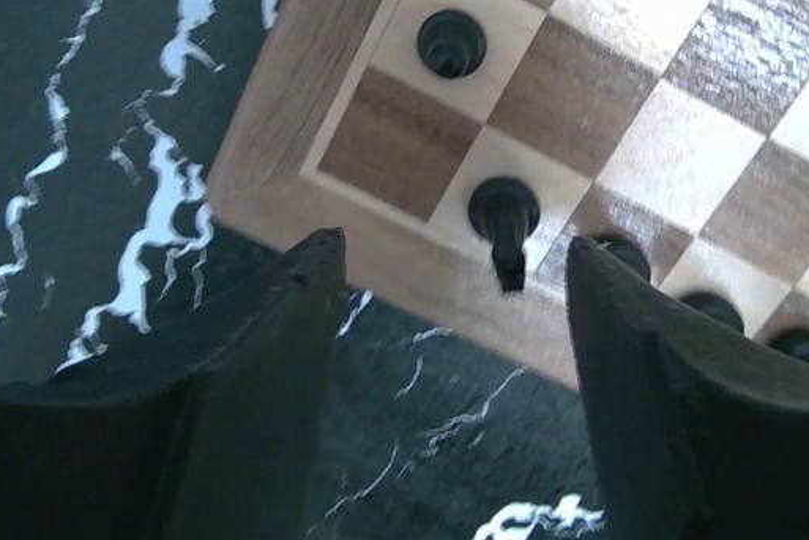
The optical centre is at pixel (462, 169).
> Please report the offset of the black pawn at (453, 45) from the fingertips as a signed x, y, z triple in centimeters along the camera axes x forward, y right, z up.
-0.6, 0.0, 4.4
